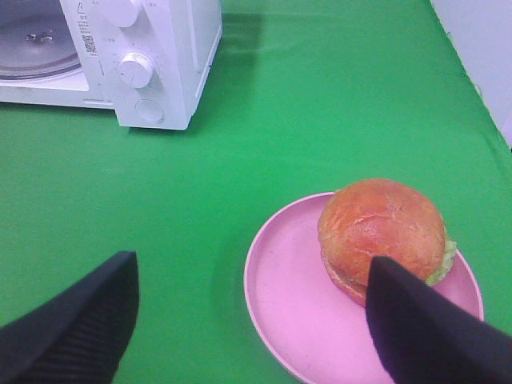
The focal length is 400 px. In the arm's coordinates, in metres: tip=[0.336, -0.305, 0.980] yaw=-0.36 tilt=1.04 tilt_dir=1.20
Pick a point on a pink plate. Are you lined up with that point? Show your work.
Pink plate: pixel (288, 297)
Where the gripper would land if it went straight down: below the image
Offset right in the image ≈ 0.041 m
Offset up in the image ≈ 0.099 m
Image right, in the arm's axes = (cos(yaw), sin(yaw)) = (cos(-0.36), sin(-0.36)) = (0.936, -0.352)
Image up, in the arm's axes = (-sin(yaw), cos(yaw)) = (0.352, 0.936)
Move = offset right · image right + offset up · image up = 0.041 · (0.936, -0.352) + 0.099 · (0.352, 0.936) = (0.073, 0.078) m
Target = tip + move = (0.336, -0.305) + (0.073, 0.078) = (0.409, -0.227) m
Distance to move = √(0.073² + 0.078²) = 0.107 m
Lined up (within 0.02 m)? 0.107 ≥ 0.02, so no
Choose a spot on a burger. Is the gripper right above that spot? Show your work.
Burger: pixel (383, 232)
Where the gripper would land if it went straight down: below the image
Offset right in the image ≈ 0.109 m
Offset up in the image ≈ 0.114 m
Image right, in the arm's axes = (cos(yaw), sin(yaw)) = (cos(-0.36), sin(-0.36)) = (0.936, -0.352)
Image up, in the arm's axes = (-sin(yaw), cos(yaw)) = (0.352, 0.936)
Move = offset right · image right + offset up · image up = 0.109 · (0.936, -0.352) + 0.114 · (0.352, 0.936) = (0.142, 0.068) m
Target = tip + move = (0.336, -0.305) + (0.142, 0.068) = (0.478, -0.237) m
Distance to move = √(0.142² + 0.068²) = 0.157 m
Lined up (within 0.02 m)? 0.157 ≥ 0.02, so no
